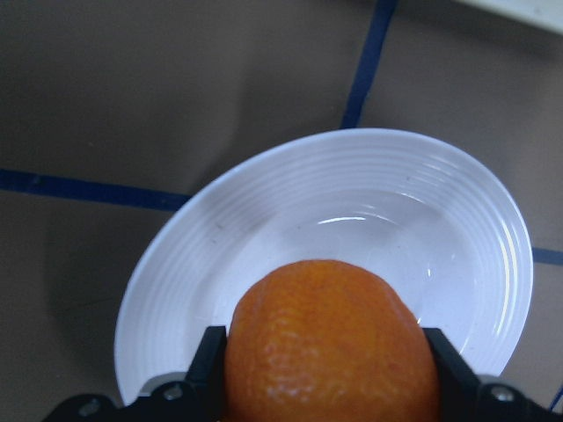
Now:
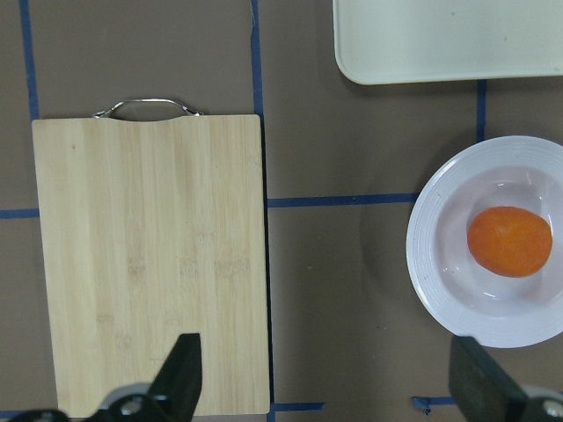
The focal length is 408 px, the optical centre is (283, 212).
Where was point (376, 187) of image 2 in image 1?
[98, 164]
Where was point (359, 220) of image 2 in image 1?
[50, 228]
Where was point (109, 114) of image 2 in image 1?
out of view
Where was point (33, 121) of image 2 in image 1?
out of view
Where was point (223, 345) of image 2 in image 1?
out of view
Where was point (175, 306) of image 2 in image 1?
out of view
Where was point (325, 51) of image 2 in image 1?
out of view
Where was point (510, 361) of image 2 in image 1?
out of view
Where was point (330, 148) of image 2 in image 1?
out of view
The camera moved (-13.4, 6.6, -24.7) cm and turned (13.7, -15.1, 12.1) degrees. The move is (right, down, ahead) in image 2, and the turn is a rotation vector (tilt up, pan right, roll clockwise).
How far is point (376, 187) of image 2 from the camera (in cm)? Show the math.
Same point in image 1: (98, 164)
Lens distortion: small
Corrected for the turn = (98, 164) rotated by (-13.7, 15.1, -12.1) degrees = (219, 288)
Parallax in x = 219 − 376 = -157 px
Pixels from centre = 219 − 283 = -64 px
Depth = (focal length × move right − pixels from centre × move ahead) ÷ parallax = (408 × (-13.4) − (-64) × (-24.7)) ÷ (-157) = (-5467.2 − 1580.8) ÷ (-157) = -7048 ÷ (-157) = 44.9 cm
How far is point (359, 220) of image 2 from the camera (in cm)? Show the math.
Same point in image 1: (50, 228)
Lens distortion: small
Corrected for the turn = (50, 228) rotated by (-13.7, 15.1, -12.1) degrees = (186, 357)
Parallax in x = 186 − 359 = -173 px
Pixels from centre = 186 − 283 = -97 px
Depth = (focal length × move right − pixels from centre × move ahead) ÷ parallax = (408 × (-13.4) − (-97) × (-24.7)) ÷ (-173) = (-5467.2 − 2395.9) ÷ (-173) = -7863.1 ÷ (-173) = 45.5 cm
